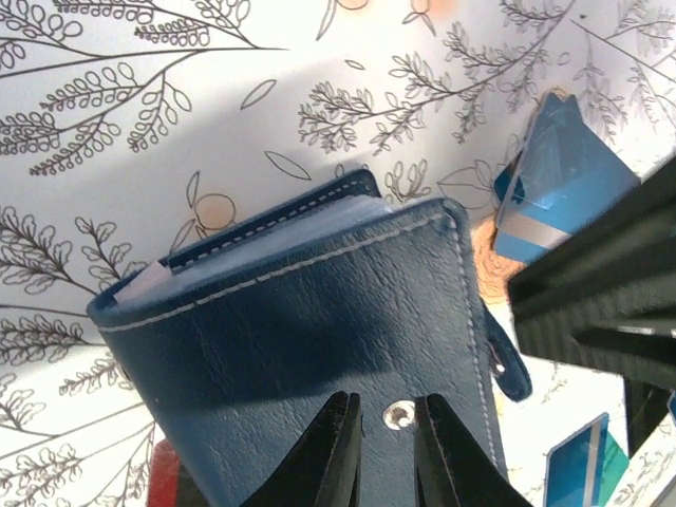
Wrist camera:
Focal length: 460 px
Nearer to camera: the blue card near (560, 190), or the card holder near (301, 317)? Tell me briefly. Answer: Going with the card holder.
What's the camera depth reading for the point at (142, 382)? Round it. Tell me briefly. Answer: Approximately 10cm.
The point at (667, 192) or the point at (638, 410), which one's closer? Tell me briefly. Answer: Going with the point at (667, 192).
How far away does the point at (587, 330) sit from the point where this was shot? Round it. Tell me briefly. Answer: I'd say 12cm.
